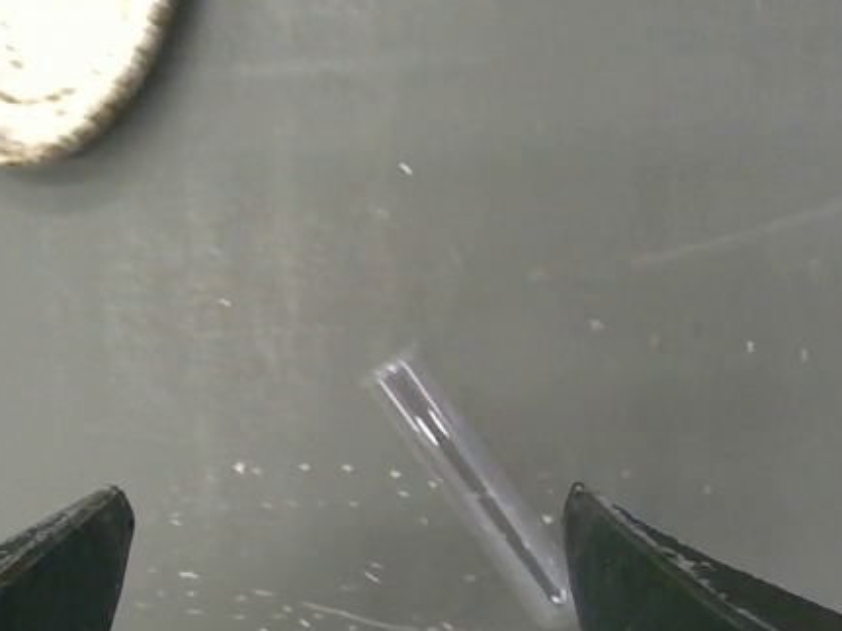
Which image half, right or left, should the arm drop a lid in so it shares a side with the round speckled disc?
Left
Were the photo printed and hung upside down on a wall, which of the round speckled disc or the test tube would be seen nearer the floor?
The round speckled disc
Viewed in portrait after a clockwise quarter-turn, does the round speckled disc lie toward the top or bottom?
Top
If the image is revealed gradually from the bottom up, which of the round speckled disc or the test tube appears first?
The test tube
Taking the test tube as zero, is the gripper's sideways error toward the camera's left or right?
Left
